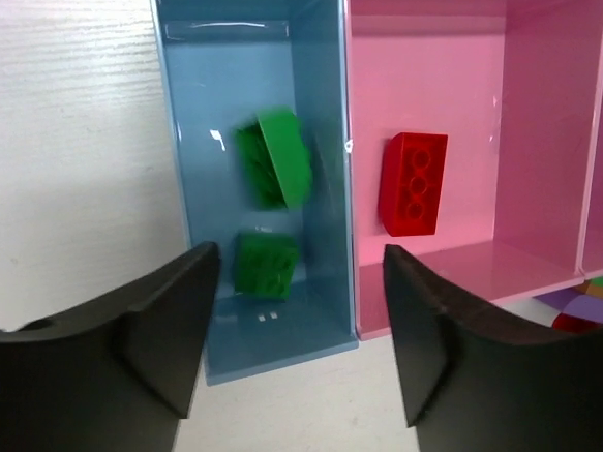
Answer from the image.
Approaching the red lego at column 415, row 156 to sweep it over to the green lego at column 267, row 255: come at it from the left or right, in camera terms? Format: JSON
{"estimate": "right"}
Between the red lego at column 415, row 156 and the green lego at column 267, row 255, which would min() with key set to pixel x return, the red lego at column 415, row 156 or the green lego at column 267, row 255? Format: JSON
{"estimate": "the green lego"}
